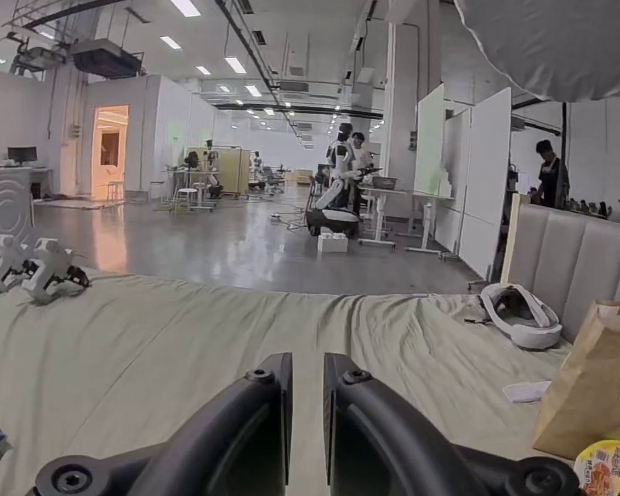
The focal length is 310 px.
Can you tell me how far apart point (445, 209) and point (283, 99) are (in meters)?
5.17

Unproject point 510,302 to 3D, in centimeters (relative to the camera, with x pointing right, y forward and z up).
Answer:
(60.7, 81.8, -17.3)

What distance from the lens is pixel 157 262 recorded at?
2826 mm

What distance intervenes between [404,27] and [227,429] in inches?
275.30

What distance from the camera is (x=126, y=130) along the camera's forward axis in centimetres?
607.4

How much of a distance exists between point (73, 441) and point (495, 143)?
3201 millimetres

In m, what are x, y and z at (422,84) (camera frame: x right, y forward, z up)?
(2.250, 5.352, 3.204)

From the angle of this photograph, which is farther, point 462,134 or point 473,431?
point 462,134

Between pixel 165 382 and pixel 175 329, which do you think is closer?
pixel 165 382

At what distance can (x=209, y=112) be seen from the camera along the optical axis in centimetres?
702.0

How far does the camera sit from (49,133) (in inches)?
201.28

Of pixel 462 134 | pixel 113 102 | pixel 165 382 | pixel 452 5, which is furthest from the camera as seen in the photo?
pixel 113 102

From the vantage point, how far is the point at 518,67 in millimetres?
862

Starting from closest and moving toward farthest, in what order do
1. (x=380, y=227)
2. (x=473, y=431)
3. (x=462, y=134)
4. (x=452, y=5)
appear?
(x=473, y=431) → (x=462, y=134) → (x=380, y=227) → (x=452, y=5)

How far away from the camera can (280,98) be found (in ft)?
23.22

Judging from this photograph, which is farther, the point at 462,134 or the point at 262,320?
the point at 462,134

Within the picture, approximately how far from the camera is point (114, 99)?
19.212 feet

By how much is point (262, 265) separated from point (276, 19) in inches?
240.18

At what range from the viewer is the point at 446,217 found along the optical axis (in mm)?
3834

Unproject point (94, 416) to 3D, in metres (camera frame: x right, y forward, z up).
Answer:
(-0.341, 0.376, -0.275)

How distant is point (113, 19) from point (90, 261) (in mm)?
5897

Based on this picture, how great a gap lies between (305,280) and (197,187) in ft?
13.00

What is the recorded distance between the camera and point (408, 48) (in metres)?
5.20
